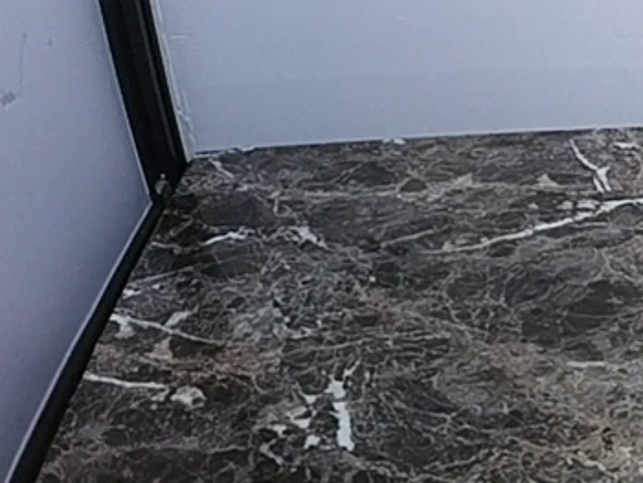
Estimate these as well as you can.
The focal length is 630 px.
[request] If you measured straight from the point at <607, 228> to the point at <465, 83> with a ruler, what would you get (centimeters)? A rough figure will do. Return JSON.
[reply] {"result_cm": 18}
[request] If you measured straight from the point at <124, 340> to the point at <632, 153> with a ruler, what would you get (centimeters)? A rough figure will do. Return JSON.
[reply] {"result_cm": 35}
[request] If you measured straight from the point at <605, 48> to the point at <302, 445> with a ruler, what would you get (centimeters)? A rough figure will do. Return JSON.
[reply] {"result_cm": 36}
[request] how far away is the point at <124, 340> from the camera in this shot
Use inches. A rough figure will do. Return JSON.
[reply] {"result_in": 12}
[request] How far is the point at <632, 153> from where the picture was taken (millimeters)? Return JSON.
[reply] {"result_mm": 396}
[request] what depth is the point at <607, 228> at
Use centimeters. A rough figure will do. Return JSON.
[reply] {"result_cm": 33}
